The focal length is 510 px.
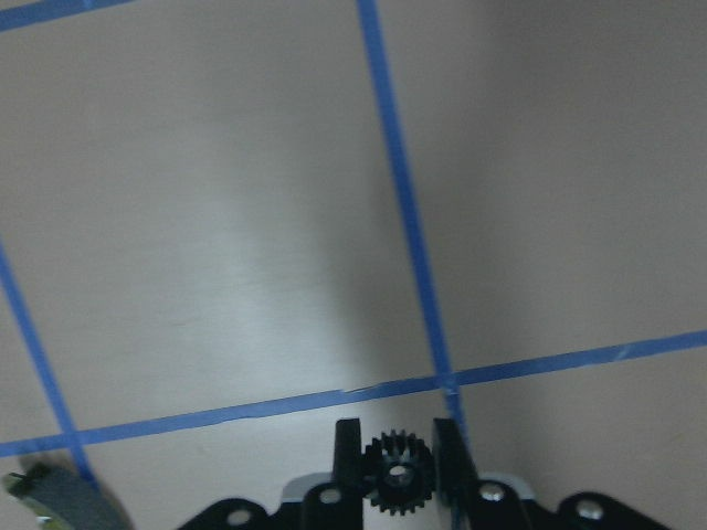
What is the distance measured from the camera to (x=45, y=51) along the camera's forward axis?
26.9cm

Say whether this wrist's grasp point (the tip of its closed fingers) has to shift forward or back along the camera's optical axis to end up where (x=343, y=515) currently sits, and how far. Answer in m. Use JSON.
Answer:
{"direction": "back", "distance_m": 0.054}

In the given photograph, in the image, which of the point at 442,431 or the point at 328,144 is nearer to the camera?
the point at 442,431

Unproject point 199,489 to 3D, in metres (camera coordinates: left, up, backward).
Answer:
(0.101, -0.144, -0.330)

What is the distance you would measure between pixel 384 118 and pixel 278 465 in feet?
0.723

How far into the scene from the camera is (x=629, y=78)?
264 millimetres

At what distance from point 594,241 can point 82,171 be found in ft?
0.941

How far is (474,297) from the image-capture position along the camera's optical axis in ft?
0.965

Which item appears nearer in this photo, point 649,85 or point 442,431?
point 442,431

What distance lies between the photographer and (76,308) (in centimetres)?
30.3

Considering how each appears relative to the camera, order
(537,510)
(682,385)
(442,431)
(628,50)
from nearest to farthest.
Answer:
(537,510), (442,431), (628,50), (682,385)

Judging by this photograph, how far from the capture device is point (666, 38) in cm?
25.9

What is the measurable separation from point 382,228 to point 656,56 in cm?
16.5

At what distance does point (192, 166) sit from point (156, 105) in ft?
0.119

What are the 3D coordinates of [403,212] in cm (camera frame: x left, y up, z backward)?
(-2.6, 3.0, -28.4)

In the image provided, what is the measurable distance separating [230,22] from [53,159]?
0.123 metres

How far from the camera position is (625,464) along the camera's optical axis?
0.317 m

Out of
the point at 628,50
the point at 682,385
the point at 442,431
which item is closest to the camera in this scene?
the point at 442,431

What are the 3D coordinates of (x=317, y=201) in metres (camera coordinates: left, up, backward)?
(0.021, 0.036, -0.284)

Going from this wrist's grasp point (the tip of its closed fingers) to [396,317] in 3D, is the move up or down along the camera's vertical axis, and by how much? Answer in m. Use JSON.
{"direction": "up", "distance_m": 0.028}

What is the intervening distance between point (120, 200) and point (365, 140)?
0.140 metres

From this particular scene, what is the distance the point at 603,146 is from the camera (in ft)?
0.893

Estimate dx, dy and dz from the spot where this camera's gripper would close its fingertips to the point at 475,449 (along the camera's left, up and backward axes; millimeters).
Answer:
(-61, -56, -157)

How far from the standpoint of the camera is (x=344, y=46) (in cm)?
26.4

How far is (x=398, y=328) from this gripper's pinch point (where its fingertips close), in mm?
142

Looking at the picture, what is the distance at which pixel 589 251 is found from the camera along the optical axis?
0.938 ft

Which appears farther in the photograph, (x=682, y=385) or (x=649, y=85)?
(x=682, y=385)
